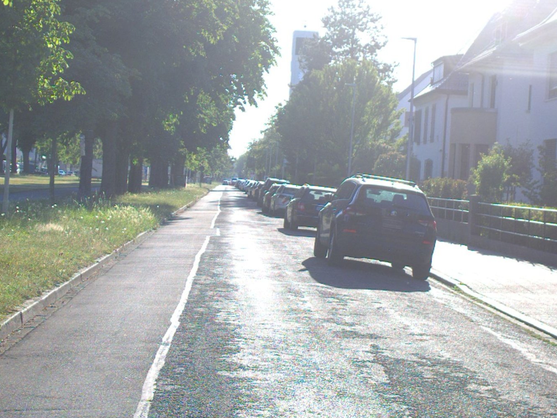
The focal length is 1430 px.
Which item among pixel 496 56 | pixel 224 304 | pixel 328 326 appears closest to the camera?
pixel 328 326

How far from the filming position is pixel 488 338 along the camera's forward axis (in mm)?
15669

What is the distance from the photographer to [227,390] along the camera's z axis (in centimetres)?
1066

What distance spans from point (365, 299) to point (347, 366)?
294 inches

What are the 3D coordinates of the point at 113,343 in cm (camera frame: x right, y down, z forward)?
(-158, 127, 1359)

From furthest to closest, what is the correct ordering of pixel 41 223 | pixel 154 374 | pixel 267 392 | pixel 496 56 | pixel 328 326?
pixel 496 56
pixel 41 223
pixel 328 326
pixel 154 374
pixel 267 392

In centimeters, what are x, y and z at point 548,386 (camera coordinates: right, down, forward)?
(225, 147, 1201)

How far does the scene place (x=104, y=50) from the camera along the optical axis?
4276 cm

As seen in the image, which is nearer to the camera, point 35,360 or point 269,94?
point 35,360

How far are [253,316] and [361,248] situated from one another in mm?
8301

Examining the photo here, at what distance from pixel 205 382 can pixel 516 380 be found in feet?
9.09

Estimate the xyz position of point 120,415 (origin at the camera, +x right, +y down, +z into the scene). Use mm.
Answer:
(-1068, 1390, 9652)

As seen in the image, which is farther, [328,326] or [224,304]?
[224,304]

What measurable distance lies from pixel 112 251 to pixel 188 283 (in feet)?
18.6

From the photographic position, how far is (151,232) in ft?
118

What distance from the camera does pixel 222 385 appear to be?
1096 cm

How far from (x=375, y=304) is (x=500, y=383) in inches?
277

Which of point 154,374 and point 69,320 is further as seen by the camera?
point 69,320

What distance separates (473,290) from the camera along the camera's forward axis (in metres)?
24.2

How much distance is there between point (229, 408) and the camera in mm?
9853

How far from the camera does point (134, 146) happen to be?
67.2m

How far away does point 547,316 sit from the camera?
20.0m

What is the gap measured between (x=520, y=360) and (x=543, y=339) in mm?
3464
